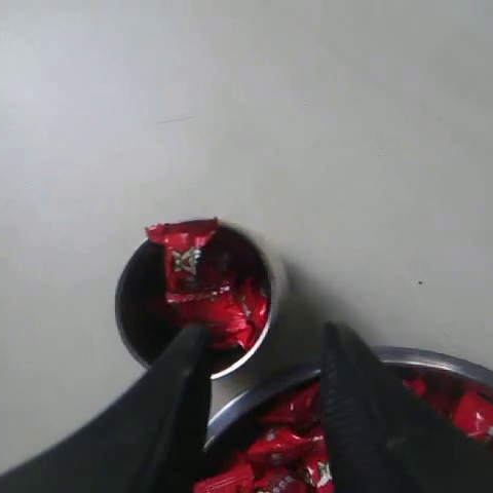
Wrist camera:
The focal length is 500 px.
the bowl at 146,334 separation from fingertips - 10.8 cm
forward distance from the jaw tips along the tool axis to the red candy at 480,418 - 9.5 cm
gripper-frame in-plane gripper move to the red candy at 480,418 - 10.3 cm to the right, then 10.1 cm down
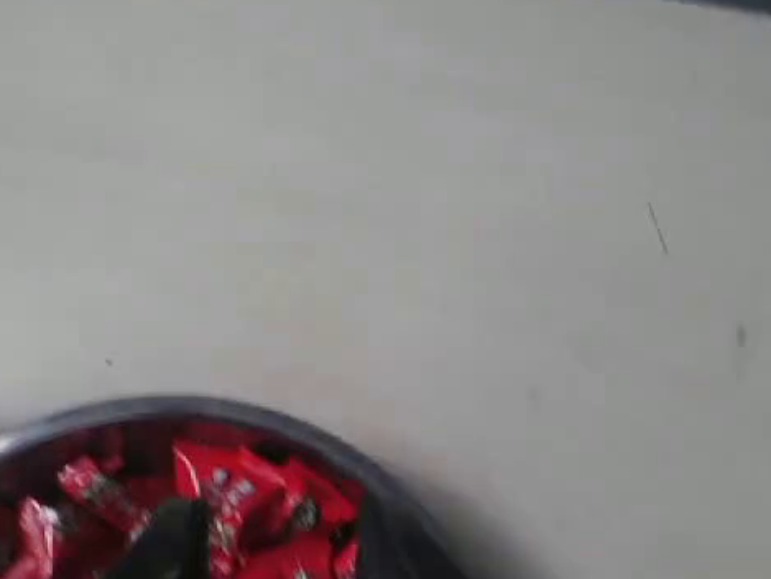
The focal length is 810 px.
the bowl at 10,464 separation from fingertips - 18.8 cm
